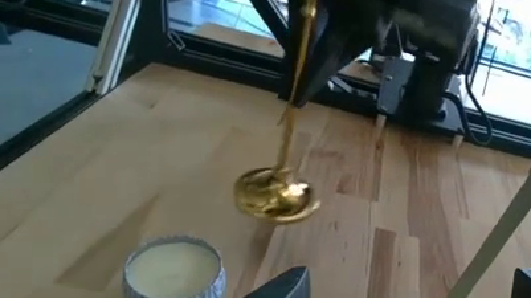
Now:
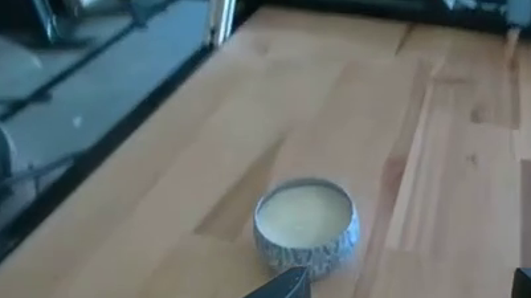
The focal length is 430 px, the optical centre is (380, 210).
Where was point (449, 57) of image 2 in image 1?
[325, 133]
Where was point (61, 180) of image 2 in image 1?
out of view
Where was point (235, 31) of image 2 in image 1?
[121, 82]
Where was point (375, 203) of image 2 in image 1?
[243, 260]
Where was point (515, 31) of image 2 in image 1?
[383, 116]
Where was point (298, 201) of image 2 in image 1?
[169, 257]
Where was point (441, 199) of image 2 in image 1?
[303, 259]
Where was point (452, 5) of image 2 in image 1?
[332, 87]
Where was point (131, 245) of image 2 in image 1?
out of view
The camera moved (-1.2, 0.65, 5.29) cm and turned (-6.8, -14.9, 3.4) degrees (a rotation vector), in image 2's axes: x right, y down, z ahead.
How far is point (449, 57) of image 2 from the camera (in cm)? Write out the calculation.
Same point in image 1: (325, 133)
Lens distortion: small
Corrected for the turn = (325, 133) rotated by (6.8, 14.9, -3.4) degrees = (431, 79)
Disparity in y = 79 − 57 = 22 px
Pixels from centre = 79 − 210 = -131 px
Depth = (focal length × move down − pixels from centre × move ahead) / disparity = (430 × 0.65 − (-131) × 5.29) / 22 = (279.5 − (-692.99)) / 22 = 972.49 / 22 = 44.2 cm
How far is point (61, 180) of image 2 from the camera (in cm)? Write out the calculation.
Same point in image 1: out of view, so can't triangulate
Depth by eye ≈ 31.0 cm
